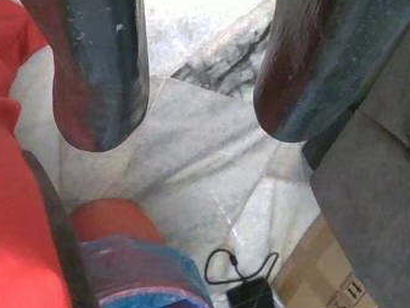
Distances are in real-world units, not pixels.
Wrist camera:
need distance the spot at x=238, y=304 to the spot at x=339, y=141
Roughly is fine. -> 19 inches.
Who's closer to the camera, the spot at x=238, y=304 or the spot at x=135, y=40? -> The spot at x=135, y=40.
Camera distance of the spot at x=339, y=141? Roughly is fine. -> 35 inches.
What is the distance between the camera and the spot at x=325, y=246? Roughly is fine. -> 42 inches.
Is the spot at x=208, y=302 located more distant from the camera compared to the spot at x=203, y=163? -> No.
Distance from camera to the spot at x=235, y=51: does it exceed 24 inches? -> Yes.
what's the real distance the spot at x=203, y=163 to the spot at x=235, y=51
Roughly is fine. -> 9 inches.
